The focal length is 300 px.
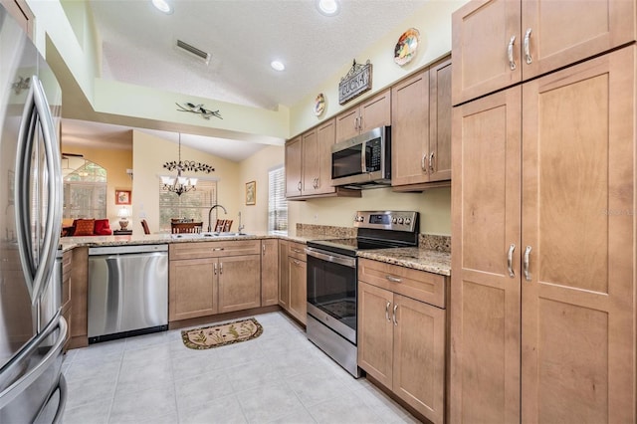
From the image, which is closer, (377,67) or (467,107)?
(467,107)

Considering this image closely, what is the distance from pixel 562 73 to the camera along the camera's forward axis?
116 centimetres

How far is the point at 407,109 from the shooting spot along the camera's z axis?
227cm

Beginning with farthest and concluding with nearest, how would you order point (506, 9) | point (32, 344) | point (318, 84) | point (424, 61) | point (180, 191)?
point (180, 191)
point (318, 84)
point (424, 61)
point (506, 9)
point (32, 344)

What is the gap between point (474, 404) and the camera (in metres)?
1.44

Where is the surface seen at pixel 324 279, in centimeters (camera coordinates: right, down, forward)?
(6, 60, 271)

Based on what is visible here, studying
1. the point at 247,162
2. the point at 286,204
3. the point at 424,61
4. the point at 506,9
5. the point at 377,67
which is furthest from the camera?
the point at 247,162

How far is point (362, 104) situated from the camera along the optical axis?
2.77 m

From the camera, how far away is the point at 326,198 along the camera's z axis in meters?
3.78

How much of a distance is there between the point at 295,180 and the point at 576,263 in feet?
10.2

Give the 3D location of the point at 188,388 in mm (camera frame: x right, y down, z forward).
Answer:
(-926, 1260, 2146)

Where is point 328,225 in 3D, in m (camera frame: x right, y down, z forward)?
(0.13, 0.17, 3.74)

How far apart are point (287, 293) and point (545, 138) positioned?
2930 millimetres

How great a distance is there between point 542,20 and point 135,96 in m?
3.56

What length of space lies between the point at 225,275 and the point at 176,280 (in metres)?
0.51

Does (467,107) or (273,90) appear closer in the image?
(467,107)

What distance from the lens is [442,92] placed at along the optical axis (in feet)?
6.59

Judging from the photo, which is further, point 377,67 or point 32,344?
point 377,67

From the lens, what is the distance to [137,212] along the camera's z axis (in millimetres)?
7281

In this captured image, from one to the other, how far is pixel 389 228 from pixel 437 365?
1271mm

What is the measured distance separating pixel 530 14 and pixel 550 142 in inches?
21.8

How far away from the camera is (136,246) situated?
9.99 ft

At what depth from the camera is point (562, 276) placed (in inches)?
45.3
